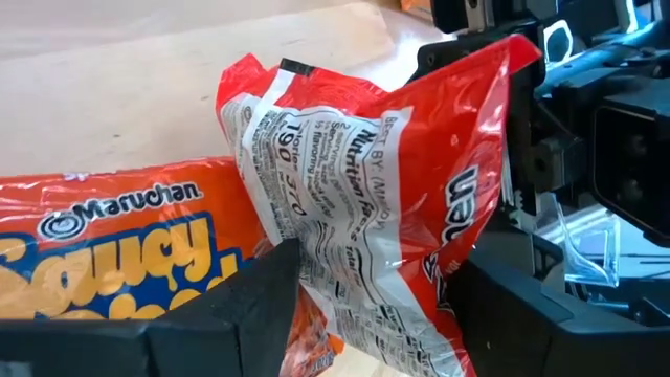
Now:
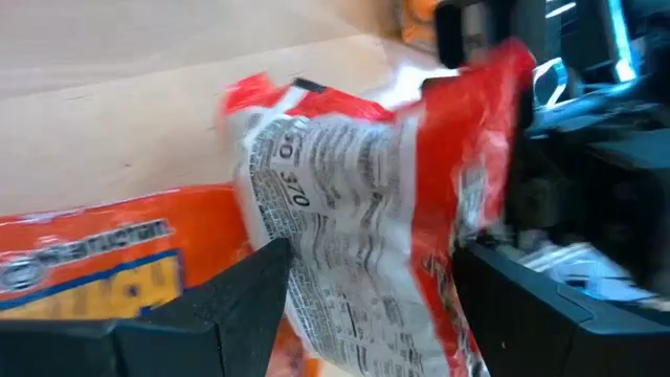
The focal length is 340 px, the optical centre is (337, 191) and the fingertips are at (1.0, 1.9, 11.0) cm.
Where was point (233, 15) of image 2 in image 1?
out of view
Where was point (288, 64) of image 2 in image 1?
[284, 32]
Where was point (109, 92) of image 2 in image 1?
[100, 59]
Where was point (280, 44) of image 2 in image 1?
[273, 12]
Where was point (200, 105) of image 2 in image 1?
[191, 74]
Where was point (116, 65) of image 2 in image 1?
[105, 30]
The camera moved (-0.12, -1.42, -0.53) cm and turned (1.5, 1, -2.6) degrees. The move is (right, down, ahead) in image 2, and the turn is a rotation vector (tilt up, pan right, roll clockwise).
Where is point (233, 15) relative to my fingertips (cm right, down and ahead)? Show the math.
Match in image 1: out of view, so can't triangulate
Depth by eye ≈ 20.6 cm
Right of the camera ≈ -6.4 cm
Down from the camera ≈ -10.8 cm
From the fingertips = (right, down, depth) − fingertips = (-6.4, -10.8, 20.6) − (1.0, 1.9, 11.0) = (-7.4, -12.7, 9.6) cm
Would closing now pinch that exact spot? no
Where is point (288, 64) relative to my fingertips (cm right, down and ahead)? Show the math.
Match in image 1: (284, 32)
Lens distortion: small
With the camera's turn undone = (284, 32) rotated by (-1.5, -1, 2.6) degrees = (286, 40)
Shift in y = 40 − 64 = -24 px
Pixels from centre = 40 − 191 = -151 px
Depth = (focal length × move down − pixels from centre × move ahead) / shift = (340 × (-1.42) − (-151) × (-0.53)) / (-24) = (-482.8 − 80.03) / (-24) = -562.83 / (-24) = 23.5 cm
Right of the camera = (x − centre x) × depth / focal length = (288 − 337) × 23.5 / 340 = -3.4 cm
Down from the camera = (y − centre y) × depth / focal length = (64 − 191) × 23.5 / 340 = -8.8 cm
From the fingertips = (right, down, depth) − fingertips = (-3.4, -8.8, 23.5) − (1.0, 1.9, 11.0) = (-4.4, -10.7, 12.5) cm
Would closing now pinch that exact spot? no
